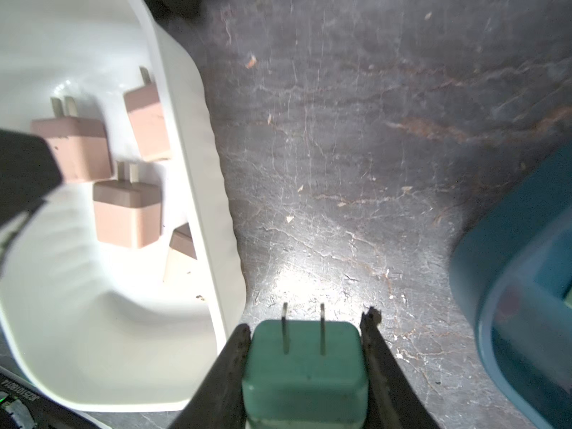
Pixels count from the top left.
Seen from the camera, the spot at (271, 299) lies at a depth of 207 millimeters.
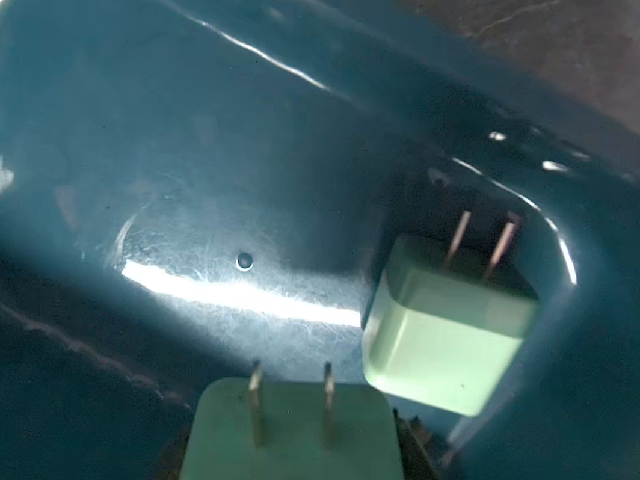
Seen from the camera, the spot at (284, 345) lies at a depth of 164 millimeters.
